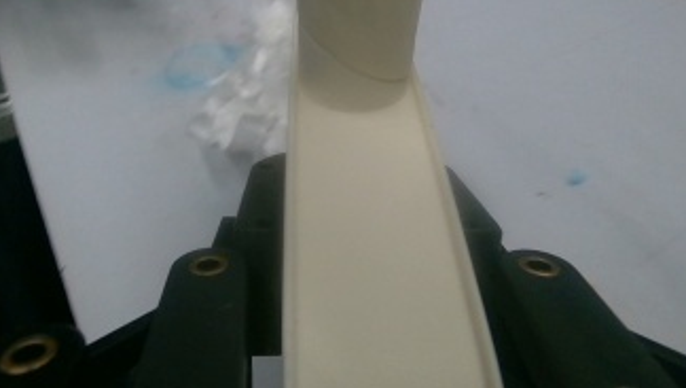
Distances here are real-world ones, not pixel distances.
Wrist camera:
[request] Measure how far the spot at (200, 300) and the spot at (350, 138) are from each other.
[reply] 4.5 centimetres
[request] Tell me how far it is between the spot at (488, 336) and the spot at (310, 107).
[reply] 5.8 centimetres
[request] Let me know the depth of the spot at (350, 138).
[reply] 9.3 centimetres
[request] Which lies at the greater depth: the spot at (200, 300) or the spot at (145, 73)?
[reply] the spot at (145, 73)
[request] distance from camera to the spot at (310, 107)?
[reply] 10.0 centimetres
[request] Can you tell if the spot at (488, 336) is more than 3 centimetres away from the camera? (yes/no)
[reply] yes
